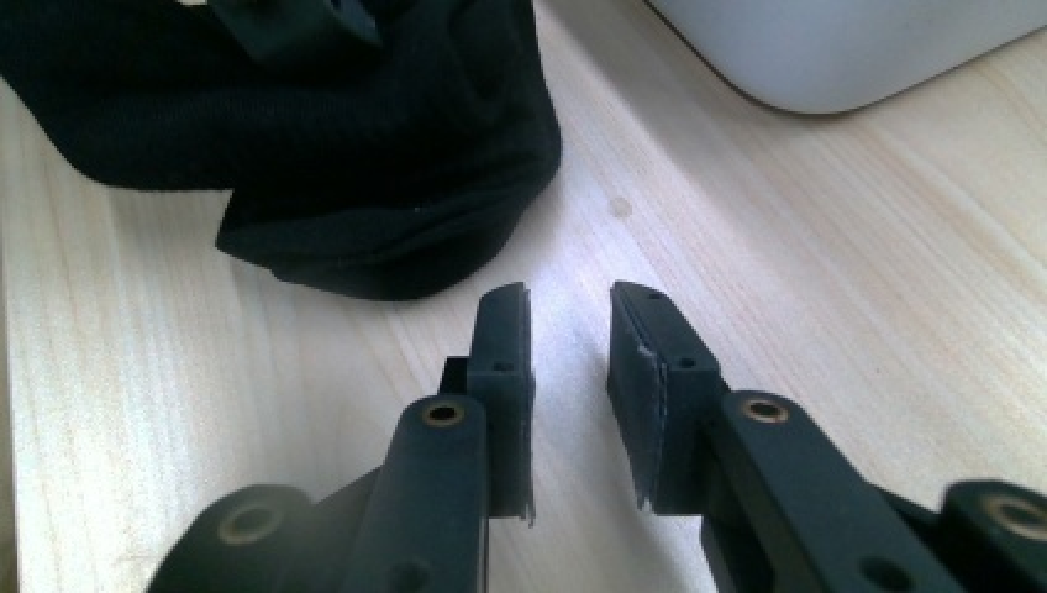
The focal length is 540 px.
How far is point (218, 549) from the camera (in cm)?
5.1
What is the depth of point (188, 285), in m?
0.135
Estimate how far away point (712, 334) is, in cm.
12.1
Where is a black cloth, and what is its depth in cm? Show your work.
Position in the image: (386, 159)
Endpoints: (60, 149), (559, 149)
Apparent size = 559 - 60 = 499 px
Physical size ≈ 10.5 cm
Depth = focal length × physical size / apparent size = 540 × 10.5 / 499 = 11.4 cm
